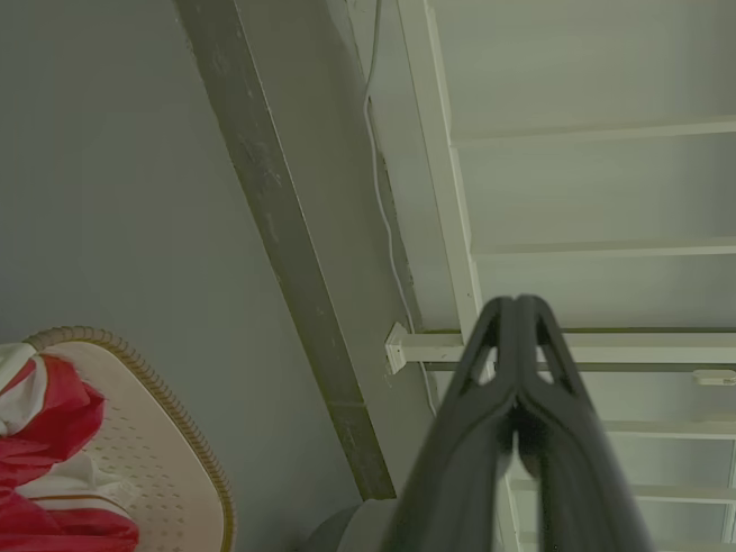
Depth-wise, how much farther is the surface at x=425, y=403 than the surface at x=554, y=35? 369 millimeters.
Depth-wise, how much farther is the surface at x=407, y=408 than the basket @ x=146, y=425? 623 millimeters.
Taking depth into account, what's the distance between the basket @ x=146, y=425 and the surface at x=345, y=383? It comes to 463 millimeters.
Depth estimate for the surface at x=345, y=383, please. Around 925 millimeters.
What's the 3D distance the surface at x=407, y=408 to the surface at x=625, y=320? Somewhere around 473 millimeters.
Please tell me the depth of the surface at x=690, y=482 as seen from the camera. Somewhere near 1044 millimeters.
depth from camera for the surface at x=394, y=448 It's roughly 1048 millimeters from the lens.
